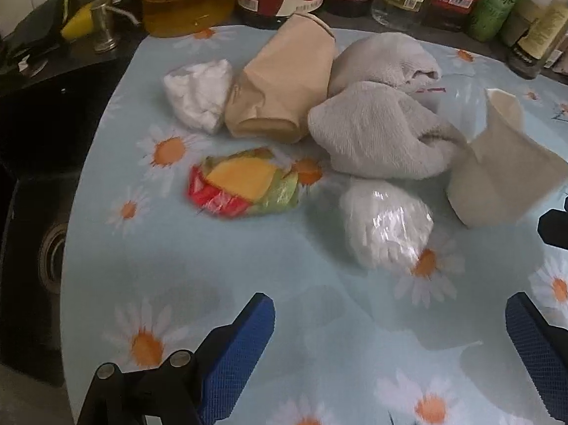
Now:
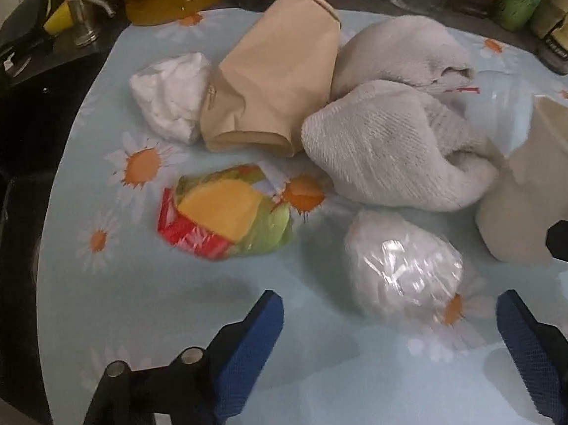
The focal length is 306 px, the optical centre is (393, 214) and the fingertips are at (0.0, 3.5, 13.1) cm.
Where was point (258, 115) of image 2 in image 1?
[274, 105]
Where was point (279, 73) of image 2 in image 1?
[290, 76]
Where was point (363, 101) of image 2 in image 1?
[354, 95]
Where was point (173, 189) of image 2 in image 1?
[201, 165]
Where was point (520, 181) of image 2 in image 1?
[480, 160]
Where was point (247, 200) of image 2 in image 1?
[264, 171]
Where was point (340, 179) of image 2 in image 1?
[336, 153]
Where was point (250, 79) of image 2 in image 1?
[267, 80]
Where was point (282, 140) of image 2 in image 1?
[292, 126]
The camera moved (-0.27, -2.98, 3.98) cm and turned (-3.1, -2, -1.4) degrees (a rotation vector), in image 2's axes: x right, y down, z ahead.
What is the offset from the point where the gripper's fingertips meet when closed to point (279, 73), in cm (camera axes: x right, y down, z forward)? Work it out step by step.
Same point in image 1: (290, 76)
Lens distortion: too large to triangulate
Depth by eye ≈ 12.6 cm
Right of the camera ≈ -5.3 cm
Down from the camera ≈ -6.7 cm
Offset = (right, down, depth) − fingertips = (-5.3, -6.7, 12.6) − (0.0, 3.5, 13.1) = (-5.3, -10.2, -0.5) cm
Between the fingers? no
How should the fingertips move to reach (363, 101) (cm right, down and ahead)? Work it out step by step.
Same point in image 1: (354, 95)
Lens distortion: too large to triangulate
Depth by eye ≈ 12.0 cm
Right of the camera ≈ -1.2 cm
Down from the camera ≈ -4.7 cm
Offset = (right, down, depth) − fingertips = (-1.2, -4.7, 12.0) − (0.0, 3.5, 13.1) = (-1.2, -8.2, -1.1) cm
Between the fingers? no
